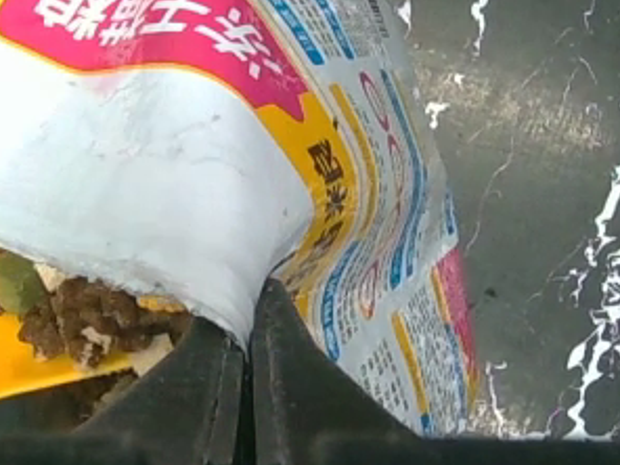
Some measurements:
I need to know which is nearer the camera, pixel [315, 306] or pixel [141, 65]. pixel [141, 65]
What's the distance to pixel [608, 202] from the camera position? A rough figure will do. 442 mm
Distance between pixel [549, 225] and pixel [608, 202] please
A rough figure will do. 33 mm
